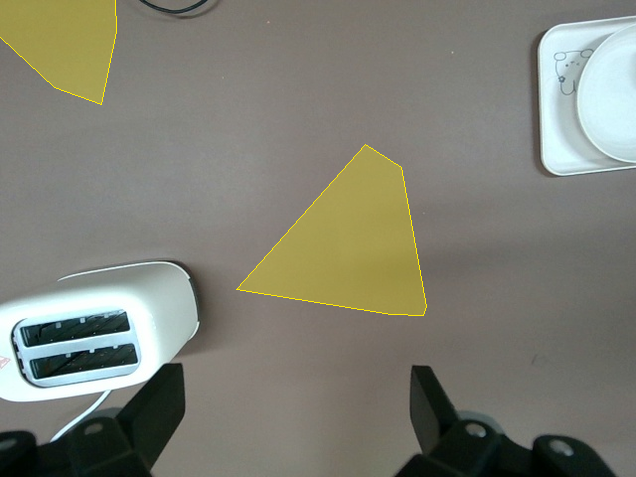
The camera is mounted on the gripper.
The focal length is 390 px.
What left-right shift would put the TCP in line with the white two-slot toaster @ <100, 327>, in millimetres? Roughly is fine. 277mm to the left
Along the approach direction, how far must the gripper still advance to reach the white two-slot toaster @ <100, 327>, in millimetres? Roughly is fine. 327mm
